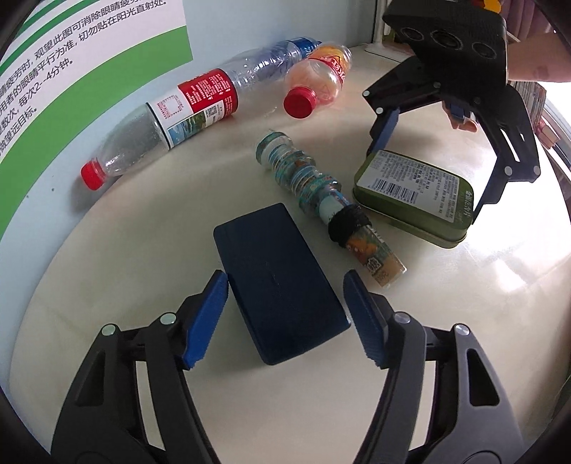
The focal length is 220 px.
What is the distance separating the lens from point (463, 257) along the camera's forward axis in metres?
0.133

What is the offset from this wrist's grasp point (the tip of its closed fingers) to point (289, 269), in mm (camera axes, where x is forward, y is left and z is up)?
(-14, -2, 10)

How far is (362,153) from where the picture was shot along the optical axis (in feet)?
0.635

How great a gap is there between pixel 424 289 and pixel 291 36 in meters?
0.424

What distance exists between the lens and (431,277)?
0.128 meters

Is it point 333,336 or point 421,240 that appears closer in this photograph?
point 333,336

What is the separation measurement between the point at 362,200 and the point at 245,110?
0.620 feet

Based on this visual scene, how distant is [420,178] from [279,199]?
106 mm

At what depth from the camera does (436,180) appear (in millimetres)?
126

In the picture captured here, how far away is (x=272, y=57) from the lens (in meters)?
0.248

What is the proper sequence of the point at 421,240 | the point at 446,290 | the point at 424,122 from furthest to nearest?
the point at 424,122, the point at 421,240, the point at 446,290

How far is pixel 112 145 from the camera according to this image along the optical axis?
0.538 ft

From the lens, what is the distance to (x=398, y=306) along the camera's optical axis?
121 mm

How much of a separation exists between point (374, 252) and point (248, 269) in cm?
7.1

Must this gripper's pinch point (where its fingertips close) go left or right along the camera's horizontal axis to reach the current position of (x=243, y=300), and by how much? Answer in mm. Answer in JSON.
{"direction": "left", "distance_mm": 22}

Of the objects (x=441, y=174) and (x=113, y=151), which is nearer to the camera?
(x=441, y=174)

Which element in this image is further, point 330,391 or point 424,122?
point 424,122

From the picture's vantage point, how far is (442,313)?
0.113 metres

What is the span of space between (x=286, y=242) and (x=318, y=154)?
0.104 metres

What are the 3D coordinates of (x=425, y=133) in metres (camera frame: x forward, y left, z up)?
(0.217, -0.173, 0.111)

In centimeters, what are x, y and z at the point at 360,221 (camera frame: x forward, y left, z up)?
(12.3, -4.3, 0.1)

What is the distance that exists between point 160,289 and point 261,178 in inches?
4.64

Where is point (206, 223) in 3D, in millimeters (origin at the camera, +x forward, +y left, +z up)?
(158, 60, 0)

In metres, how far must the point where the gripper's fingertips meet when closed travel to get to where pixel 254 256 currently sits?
0.026

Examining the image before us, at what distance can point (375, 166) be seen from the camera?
0.484ft

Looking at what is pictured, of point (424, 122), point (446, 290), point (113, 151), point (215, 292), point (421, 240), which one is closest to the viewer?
point (215, 292)

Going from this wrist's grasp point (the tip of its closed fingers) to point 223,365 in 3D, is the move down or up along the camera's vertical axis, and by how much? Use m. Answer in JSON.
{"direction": "down", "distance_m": 0.049}
